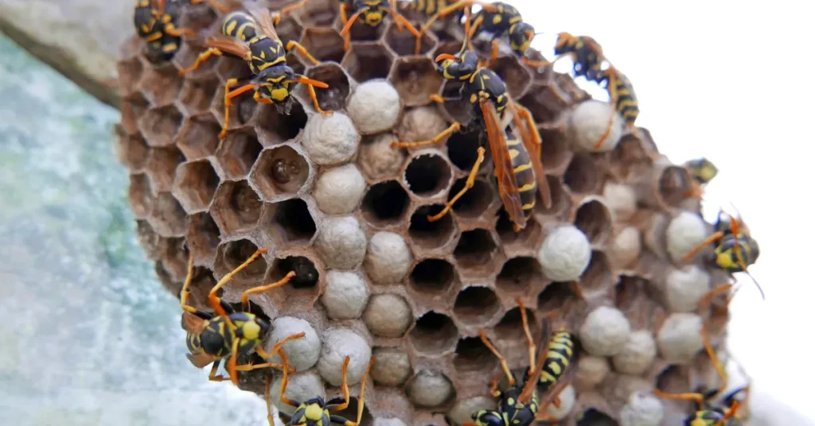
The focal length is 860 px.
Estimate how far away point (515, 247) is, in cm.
8.2
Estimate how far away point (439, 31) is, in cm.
8.4
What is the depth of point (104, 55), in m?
0.09
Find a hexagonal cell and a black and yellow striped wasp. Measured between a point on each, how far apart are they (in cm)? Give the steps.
Hexagonal cell: pixel (279, 172), depth ~ 8.0 cm
Black and yellow striped wasp: pixel (501, 142), depth ~ 7.6 cm
Gap in the image plane ~ 2.0 cm
Depth gap = 8.0 - 7.6 = 0.4 cm
Distance = sqrt(gap in the image plane**2 + depth gap**2) = sqrt(2.0**2 + 0.4**2) = 2.0 cm
